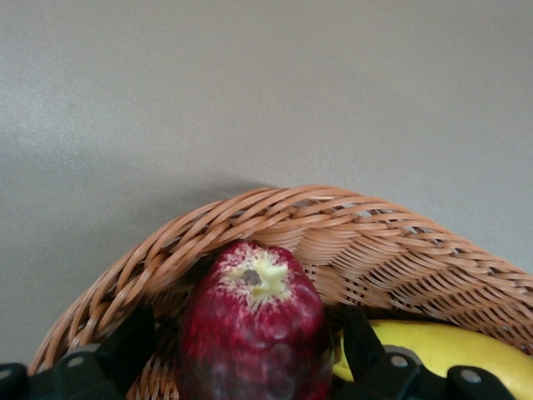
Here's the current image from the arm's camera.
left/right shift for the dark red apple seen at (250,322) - 4 mm to the right.
